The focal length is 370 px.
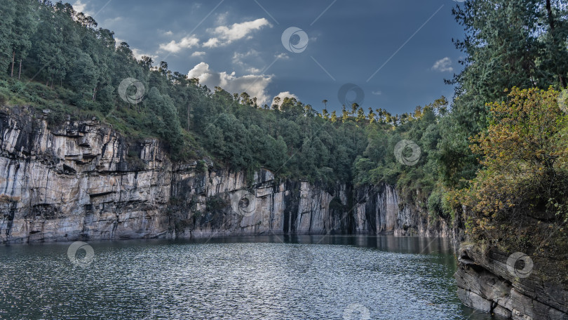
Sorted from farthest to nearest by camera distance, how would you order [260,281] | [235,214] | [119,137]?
[235,214] > [119,137] > [260,281]

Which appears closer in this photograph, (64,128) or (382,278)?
(382,278)

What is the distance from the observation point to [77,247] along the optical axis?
43688 millimetres

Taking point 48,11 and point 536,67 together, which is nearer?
point 536,67

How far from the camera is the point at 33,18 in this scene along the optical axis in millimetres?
54688

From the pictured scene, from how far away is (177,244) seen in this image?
50.7m

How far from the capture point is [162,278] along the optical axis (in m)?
24.6

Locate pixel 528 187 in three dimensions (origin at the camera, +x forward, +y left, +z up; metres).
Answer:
(13.57, -9.00, -1.02)

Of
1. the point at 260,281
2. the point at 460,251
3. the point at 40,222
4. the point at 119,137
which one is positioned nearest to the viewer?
the point at 460,251

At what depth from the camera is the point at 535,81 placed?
20531 millimetres

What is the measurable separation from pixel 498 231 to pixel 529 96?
5.51 meters

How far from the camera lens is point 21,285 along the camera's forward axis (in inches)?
814

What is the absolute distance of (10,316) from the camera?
14.9 metres

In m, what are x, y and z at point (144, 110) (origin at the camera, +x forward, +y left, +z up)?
(72.38, 27.33, 9.71)

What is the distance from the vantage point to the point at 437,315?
51.5 feet

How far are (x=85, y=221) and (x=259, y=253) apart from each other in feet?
97.0

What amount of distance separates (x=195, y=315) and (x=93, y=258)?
21.6 metres

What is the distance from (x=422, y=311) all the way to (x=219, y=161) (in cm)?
6172

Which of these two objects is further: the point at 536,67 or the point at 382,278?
the point at 382,278

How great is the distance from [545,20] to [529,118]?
1049cm

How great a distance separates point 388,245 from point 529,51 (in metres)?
35.0

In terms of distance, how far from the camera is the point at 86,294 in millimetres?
19250

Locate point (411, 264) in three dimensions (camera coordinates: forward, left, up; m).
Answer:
(30.61, -10.57, -8.71)
